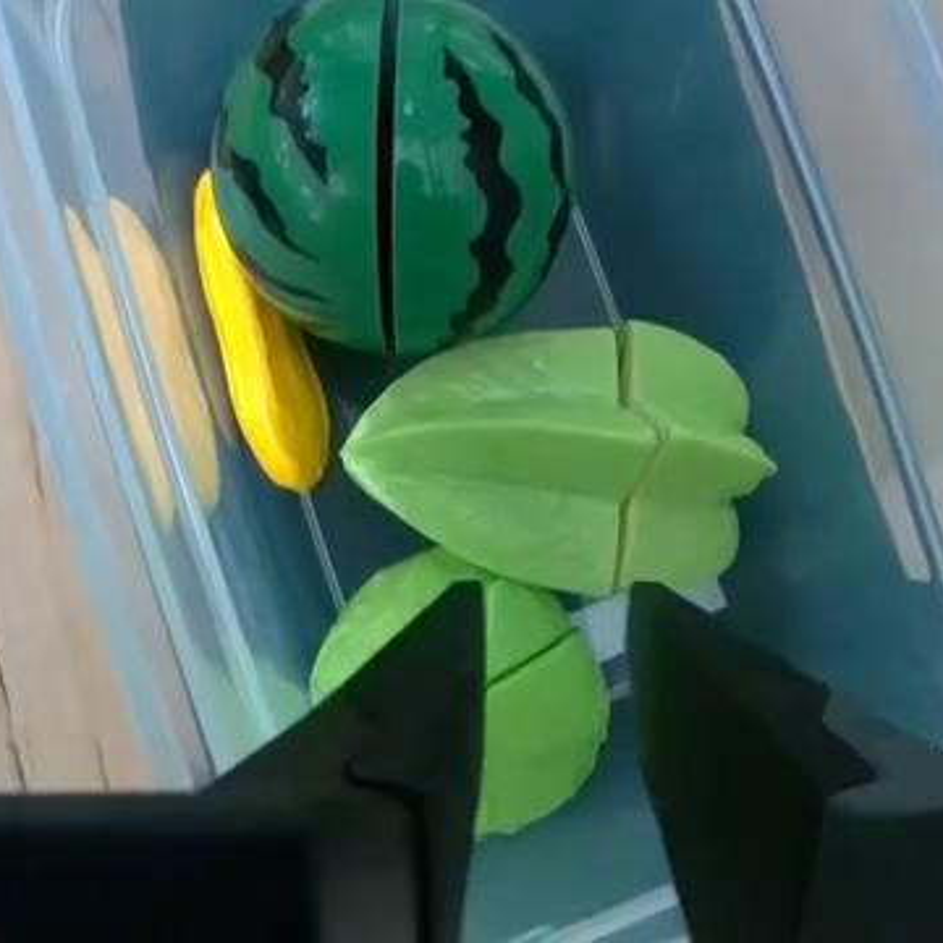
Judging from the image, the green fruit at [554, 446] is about 7 centimetres long.
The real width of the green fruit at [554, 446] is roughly 5 centimetres.
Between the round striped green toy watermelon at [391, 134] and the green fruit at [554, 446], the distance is 6 centimetres.
